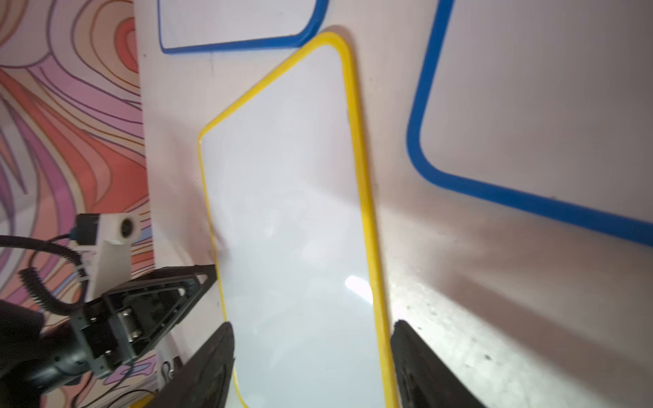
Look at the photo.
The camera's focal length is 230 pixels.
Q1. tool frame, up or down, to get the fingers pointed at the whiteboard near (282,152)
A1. up

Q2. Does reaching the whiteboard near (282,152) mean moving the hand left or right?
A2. left

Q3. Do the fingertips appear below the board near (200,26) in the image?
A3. yes

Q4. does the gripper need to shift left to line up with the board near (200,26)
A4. yes

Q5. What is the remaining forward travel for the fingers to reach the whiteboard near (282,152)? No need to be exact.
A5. 11 cm

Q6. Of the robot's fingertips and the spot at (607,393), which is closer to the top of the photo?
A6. the robot's fingertips

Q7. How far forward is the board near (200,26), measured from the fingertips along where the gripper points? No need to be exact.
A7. 22 cm

